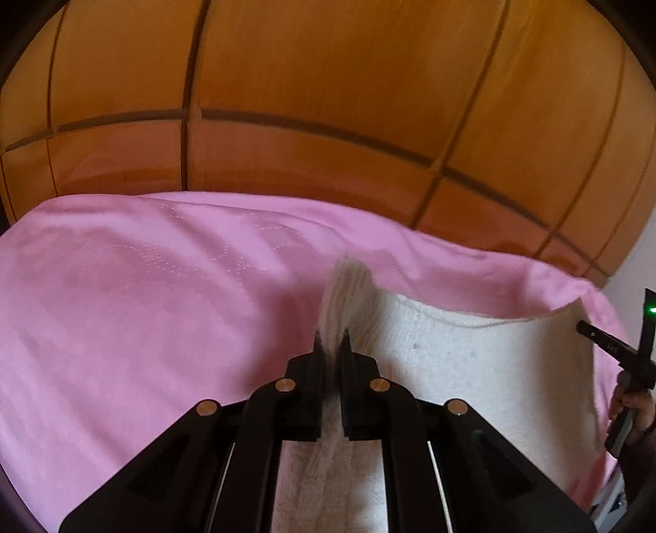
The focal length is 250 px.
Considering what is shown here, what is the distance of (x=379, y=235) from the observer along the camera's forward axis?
34.8 cm

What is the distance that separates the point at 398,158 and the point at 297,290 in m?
0.23

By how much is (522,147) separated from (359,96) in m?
0.28

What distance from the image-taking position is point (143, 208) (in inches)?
10.32

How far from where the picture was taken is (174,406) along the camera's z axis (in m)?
0.14

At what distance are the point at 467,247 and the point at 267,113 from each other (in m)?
0.41

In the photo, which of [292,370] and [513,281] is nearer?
[292,370]

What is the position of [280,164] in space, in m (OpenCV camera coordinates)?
(-0.063, -0.152, 0.317)

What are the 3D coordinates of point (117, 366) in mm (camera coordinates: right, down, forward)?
(-169, 73, 142)

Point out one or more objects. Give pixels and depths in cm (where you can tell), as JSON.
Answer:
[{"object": "orange wooden panelled headboard", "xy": [328, 123], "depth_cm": 28.0}, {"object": "cream knitted sweater", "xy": [472, 369]}, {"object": "pale wall strip", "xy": [640, 254]}, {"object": "pink sheet", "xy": [144, 320], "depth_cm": 17.9}]

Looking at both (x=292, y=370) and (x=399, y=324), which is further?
(x=399, y=324)

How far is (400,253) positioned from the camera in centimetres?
35.1

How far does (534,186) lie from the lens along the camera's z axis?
0.33m

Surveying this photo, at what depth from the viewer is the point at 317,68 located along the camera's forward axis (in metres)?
0.23

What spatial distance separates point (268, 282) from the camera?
0.826 feet

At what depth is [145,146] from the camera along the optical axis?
26.3 centimetres

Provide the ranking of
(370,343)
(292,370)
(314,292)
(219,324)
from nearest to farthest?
(292,370) < (370,343) < (219,324) < (314,292)

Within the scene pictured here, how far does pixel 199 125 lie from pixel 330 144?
0.592 feet
